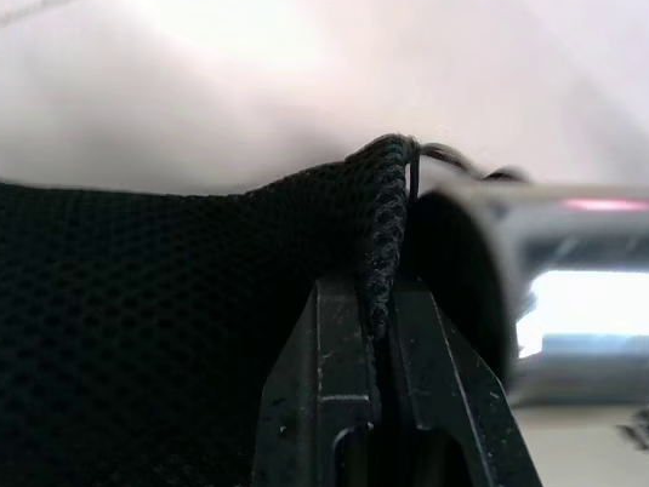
the black drawstring pouch at column 109, row 313 depth from viewpoint ... 10 centimetres.
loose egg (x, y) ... Can't see any loose egg.
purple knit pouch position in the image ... No purple knit pouch in this image.
